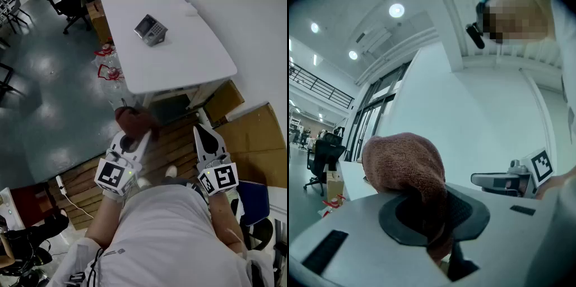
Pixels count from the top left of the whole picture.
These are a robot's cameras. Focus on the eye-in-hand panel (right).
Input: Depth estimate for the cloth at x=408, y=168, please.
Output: 0.08 m.
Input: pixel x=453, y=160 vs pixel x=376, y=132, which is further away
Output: Pixel x=376, y=132.
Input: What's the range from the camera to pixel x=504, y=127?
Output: 0.69 m.
